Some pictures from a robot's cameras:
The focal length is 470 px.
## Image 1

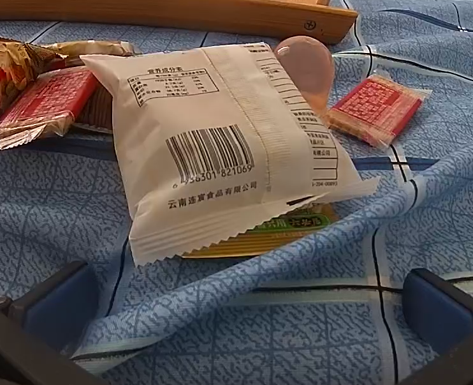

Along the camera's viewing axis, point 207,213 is 151 mm out.
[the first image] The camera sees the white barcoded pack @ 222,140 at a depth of 158 mm.
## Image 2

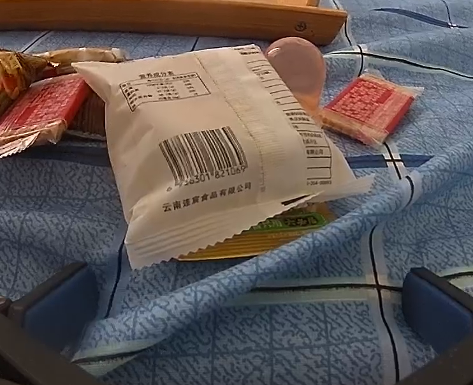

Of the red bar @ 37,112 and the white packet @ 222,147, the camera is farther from the red bar.
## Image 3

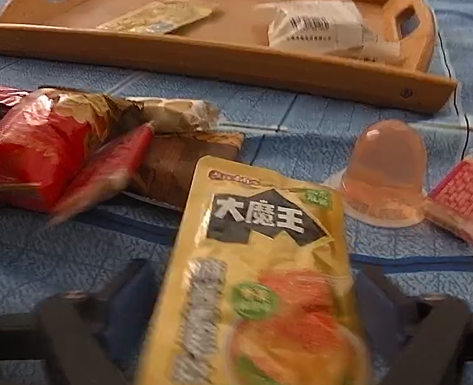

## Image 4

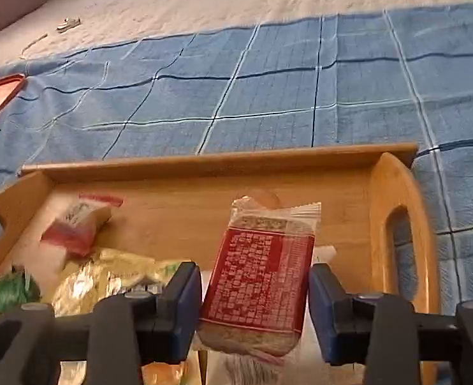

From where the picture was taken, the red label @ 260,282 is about 139 mm away.
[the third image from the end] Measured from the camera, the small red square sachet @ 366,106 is 237 mm away.
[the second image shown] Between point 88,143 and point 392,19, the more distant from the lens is point 392,19.
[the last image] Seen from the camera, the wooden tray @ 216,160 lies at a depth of 404 mm.
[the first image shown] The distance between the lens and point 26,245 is 153 mm.
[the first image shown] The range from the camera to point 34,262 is 152 mm.
